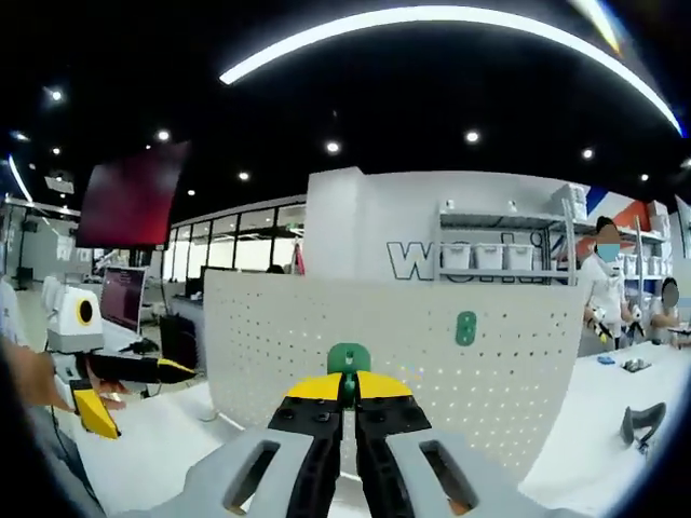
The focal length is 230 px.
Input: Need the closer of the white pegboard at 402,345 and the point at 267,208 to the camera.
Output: the white pegboard at 402,345
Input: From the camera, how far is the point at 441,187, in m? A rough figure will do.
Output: 2.60 meters
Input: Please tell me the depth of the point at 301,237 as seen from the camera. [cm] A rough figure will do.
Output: 370 centimeters
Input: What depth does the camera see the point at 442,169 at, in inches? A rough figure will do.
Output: 102 inches
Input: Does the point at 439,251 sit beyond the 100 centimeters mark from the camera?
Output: yes
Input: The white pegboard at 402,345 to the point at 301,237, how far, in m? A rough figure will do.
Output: 3.56 meters
